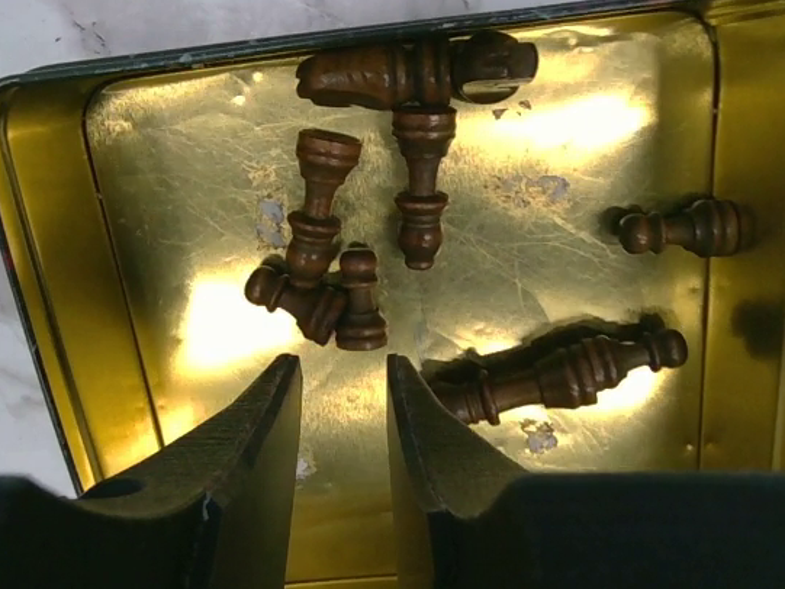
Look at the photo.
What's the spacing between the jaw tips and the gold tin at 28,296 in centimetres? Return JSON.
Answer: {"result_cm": 7}
